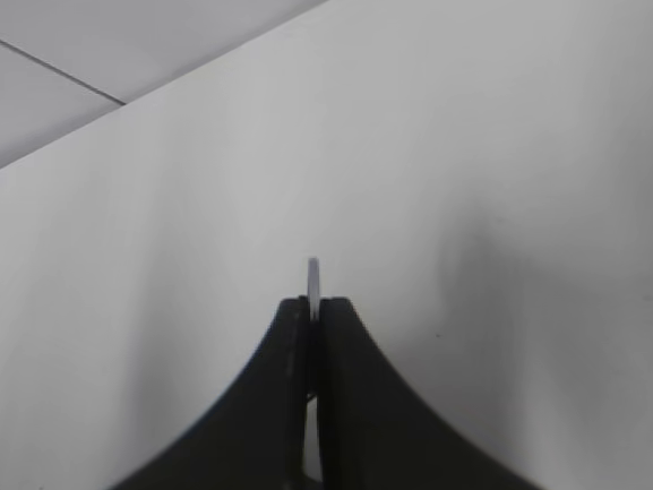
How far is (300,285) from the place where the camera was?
0.237m

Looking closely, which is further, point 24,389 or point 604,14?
point 24,389

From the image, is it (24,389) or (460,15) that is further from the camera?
(24,389)

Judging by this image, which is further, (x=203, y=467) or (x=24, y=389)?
(x=24, y=389)

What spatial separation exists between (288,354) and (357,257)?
0.132 meters

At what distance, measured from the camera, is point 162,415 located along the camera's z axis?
270 mm

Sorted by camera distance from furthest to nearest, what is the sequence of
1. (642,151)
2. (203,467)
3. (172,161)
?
(172,161) → (642,151) → (203,467)

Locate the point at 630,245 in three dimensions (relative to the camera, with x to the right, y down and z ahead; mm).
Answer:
(88, 0, 164)

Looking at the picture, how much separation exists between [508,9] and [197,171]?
0.176 metres

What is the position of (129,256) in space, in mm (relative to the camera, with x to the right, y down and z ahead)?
(-114, 6, 324)

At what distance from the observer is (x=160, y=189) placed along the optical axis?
12.70 inches

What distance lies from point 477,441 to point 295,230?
0.115 meters

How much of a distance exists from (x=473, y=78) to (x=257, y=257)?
0.121 meters

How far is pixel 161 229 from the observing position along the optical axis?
0.312 metres

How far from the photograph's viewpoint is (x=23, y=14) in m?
0.289

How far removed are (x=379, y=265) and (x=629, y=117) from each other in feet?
0.316

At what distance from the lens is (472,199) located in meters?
0.198

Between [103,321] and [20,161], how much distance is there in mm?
221

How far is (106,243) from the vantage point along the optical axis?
0.343 meters

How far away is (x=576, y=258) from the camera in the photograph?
172 mm

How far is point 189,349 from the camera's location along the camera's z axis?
10.66 inches

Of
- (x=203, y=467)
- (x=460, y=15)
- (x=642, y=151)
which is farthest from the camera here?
(x=460, y=15)

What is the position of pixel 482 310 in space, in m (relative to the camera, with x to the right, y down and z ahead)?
(0.051, 0.021, 0.185)
